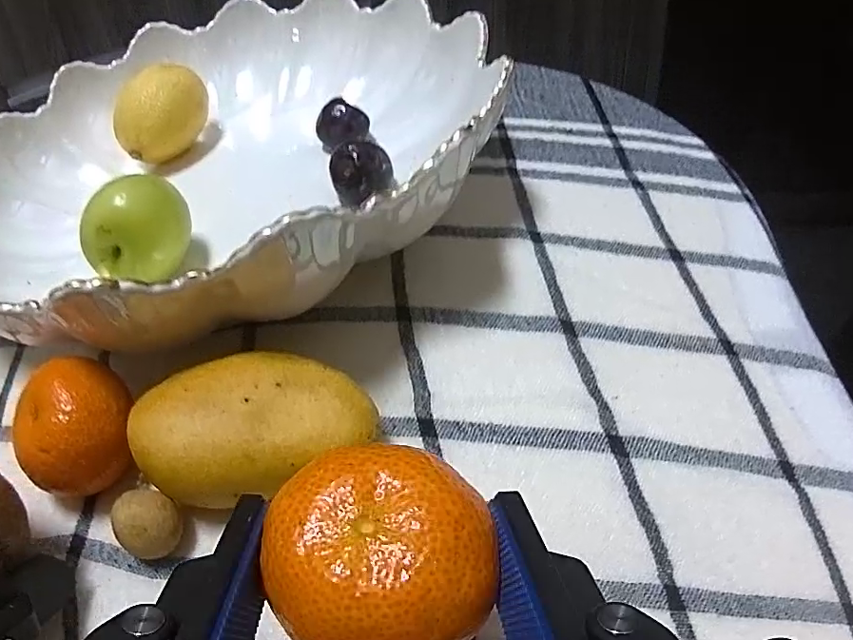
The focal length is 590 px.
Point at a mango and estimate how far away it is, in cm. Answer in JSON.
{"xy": [228, 427], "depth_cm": 15.9}
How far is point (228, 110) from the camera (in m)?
0.335
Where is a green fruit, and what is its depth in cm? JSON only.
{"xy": [133, 229], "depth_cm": 21.6}
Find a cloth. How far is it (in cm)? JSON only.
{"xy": [598, 340], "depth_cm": 20.4}
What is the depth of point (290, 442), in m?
0.160
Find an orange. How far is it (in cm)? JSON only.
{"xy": [377, 555], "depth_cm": 9.5}
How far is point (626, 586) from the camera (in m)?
0.144
